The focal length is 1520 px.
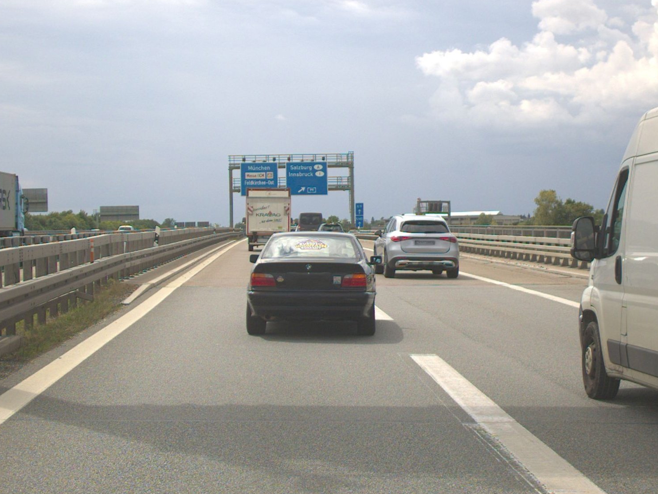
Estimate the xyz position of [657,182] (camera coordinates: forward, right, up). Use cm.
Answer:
(1167, 251, 49)

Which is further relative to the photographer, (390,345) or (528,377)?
(390,345)

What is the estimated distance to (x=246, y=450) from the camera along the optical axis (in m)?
10.0

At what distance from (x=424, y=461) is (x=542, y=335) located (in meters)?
10.7

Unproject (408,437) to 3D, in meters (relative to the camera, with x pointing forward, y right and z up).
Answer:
(10.79, 0.56, -1.34)

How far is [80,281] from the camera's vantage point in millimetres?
21921

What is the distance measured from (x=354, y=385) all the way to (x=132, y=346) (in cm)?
462

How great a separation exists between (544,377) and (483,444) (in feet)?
15.2

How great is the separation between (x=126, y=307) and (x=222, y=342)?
7.68 meters

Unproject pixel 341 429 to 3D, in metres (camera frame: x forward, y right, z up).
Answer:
(11.17, 0.09, -1.33)

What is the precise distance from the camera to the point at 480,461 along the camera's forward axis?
9704 mm

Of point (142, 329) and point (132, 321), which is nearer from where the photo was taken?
point (142, 329)

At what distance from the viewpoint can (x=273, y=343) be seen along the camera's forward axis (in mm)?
18776

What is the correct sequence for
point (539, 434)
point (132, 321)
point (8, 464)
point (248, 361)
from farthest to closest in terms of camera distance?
point (132, 321)
point (248, 361)
point (539, 434)
point (8, 464)

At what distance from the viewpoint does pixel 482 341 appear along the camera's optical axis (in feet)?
63.4

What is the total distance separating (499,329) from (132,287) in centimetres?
1142

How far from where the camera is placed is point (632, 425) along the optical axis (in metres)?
11.5

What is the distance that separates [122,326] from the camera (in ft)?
69.7

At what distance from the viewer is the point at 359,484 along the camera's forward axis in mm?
8720

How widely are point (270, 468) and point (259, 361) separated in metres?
6.92

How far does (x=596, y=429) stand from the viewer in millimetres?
11282

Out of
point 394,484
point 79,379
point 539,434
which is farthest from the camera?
point 79,379

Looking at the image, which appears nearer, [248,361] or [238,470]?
[238,470]
